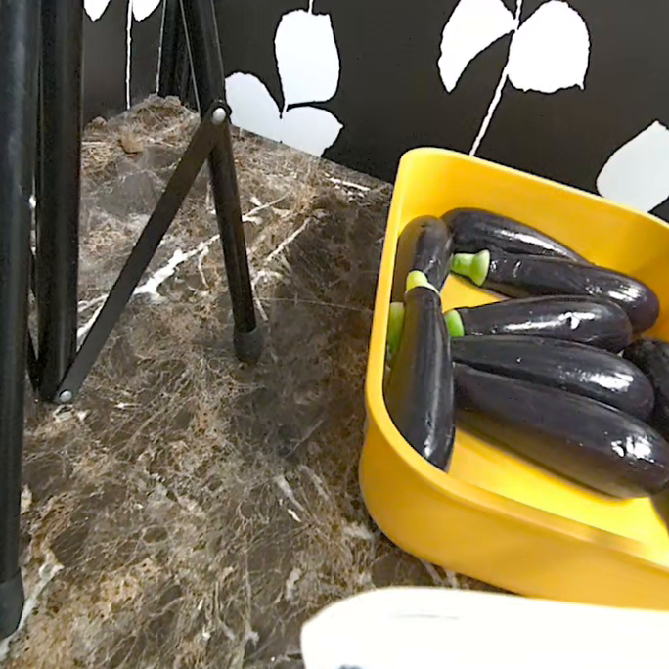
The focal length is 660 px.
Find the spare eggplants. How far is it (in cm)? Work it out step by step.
Position in the image: (542, 368)
Edges: (466, 337), (655, 395)
Size in the image = sqrt((655 - 466)^2 + (395 - 337)^2) = 198 px
Physical size: about 12.0 cm
Distance from the camera = focal length * physical size / size in the image = 660 * 12.0 / 198 = 40.0 cm
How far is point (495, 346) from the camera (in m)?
0.421
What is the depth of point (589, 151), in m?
0.663
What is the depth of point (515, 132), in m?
0.676
